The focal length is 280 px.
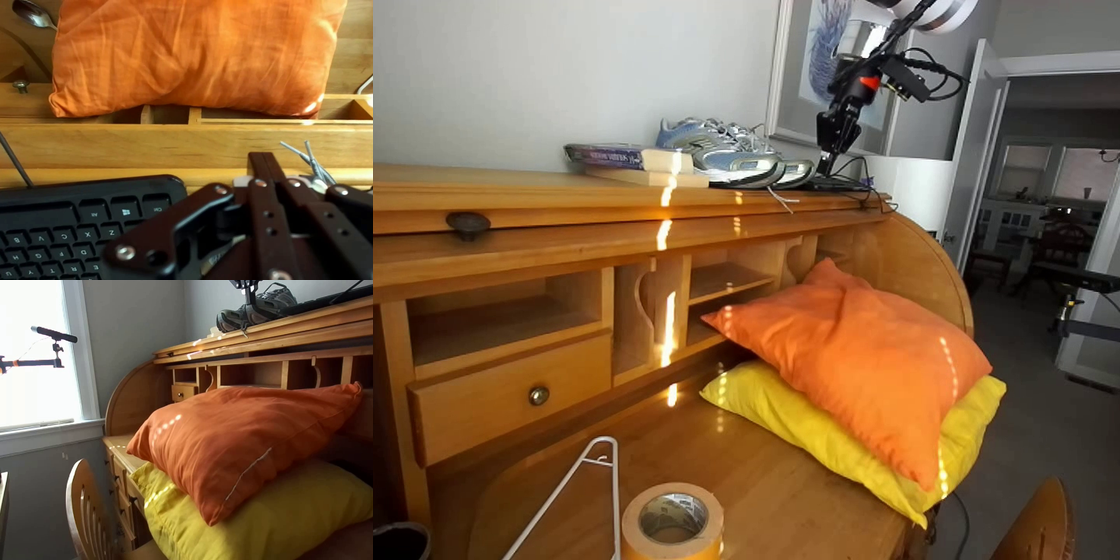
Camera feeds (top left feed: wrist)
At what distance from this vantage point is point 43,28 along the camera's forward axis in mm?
568

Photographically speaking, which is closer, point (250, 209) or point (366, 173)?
point (250, 209)

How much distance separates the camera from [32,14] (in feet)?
1.785

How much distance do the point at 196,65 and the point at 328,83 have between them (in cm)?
39.8

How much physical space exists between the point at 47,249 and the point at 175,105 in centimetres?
25.9

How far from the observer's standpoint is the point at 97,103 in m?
0.376

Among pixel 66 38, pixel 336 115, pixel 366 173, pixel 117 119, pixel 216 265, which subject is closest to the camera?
pixel 216 265

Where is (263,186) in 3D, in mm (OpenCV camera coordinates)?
(34, 20, 122)

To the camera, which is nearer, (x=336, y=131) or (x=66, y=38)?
(x=336, y=131)

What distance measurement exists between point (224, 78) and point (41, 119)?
10.06 inches

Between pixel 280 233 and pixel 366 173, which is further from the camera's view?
pixel 366 173

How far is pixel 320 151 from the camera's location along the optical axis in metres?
0.260

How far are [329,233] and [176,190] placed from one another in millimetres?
135

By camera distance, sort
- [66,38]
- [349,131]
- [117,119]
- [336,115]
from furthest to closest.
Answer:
1. [336,115]
2. [117,119]
3. [66,38]
4. [349,131]

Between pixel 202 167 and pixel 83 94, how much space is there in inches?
7.64

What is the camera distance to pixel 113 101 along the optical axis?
14.87 inches

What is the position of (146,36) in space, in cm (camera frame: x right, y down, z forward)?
(-4.5, -11.8, 33.1)

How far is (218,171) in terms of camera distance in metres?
0.245

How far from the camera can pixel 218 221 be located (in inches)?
4.72

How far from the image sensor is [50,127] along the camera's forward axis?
0.265m

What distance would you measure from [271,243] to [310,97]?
362 millimetres

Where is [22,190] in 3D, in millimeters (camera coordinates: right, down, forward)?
(-119, 37, 218)

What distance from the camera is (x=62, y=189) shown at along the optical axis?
21.4cm
